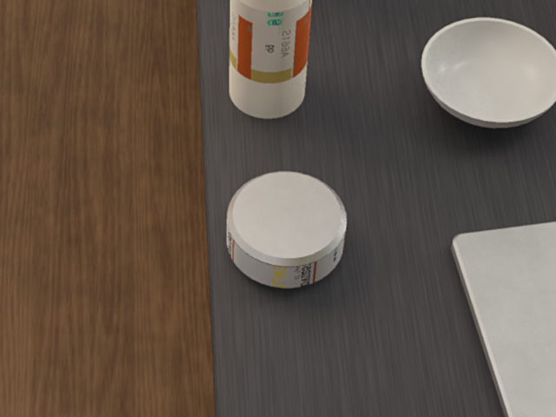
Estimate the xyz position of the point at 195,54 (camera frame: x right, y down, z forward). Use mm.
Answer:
(-131, -243, 2212)

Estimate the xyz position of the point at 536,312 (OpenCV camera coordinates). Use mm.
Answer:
(180, 72, 977)

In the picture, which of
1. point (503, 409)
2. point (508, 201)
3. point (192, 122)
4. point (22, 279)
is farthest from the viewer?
point (192, 122)

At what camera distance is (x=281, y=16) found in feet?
3.306

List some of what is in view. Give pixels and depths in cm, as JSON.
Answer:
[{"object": "bowl", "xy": [491, 72], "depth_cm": 112.8}]

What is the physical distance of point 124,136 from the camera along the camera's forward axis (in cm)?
210.2

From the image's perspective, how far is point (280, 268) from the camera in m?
0.972

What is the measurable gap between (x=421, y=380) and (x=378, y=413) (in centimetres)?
4.0

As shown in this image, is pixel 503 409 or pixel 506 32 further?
pixel 506 32

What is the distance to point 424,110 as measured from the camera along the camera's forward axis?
110.5cm

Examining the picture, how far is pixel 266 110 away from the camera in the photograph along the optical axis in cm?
108.7

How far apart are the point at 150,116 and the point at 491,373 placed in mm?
1246

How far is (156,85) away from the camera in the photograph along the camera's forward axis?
2168 millimetres

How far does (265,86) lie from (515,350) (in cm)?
27.8

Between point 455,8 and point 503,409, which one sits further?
point 455,8

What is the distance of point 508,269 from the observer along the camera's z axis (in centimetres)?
99.9

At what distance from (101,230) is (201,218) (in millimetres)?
143

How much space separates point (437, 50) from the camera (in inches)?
44.02
